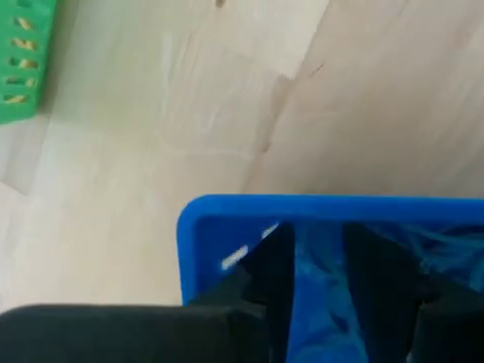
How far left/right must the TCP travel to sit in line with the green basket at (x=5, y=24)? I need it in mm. Estimate: 107mm left.
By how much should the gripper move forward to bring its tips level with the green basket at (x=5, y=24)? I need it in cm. 2.7cm ahead.
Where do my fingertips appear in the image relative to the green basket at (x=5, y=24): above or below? The fingertips appear below the green basket at (x=5, y=24) in the image.
